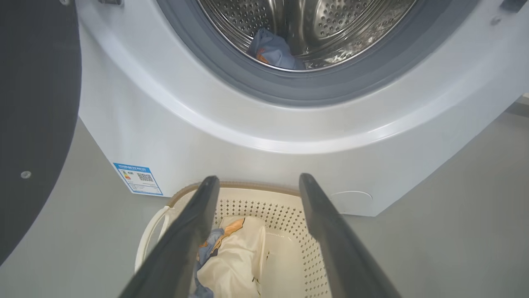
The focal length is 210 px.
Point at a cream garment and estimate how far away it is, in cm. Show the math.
Position in the image: (230, 272)
Opposite edges: (210, 256), (264, 258)
Size in the image = √((264 - 210)² + (258 - 256)²) = 54 px
Physical size ≈ 8.7 cm
Depth = focal length × physical size / size in the image = 210 × 8.7 / 54 = 33.8 cm
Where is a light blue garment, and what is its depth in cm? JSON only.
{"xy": [269, 46], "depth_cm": 38.7}
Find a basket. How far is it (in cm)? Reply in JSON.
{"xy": [294, 274], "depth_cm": 38.8}
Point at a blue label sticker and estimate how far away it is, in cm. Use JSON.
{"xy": [138, 178], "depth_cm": 39.0}
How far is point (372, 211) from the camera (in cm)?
48.6
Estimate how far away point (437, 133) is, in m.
0.29
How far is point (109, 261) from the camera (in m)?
0.36
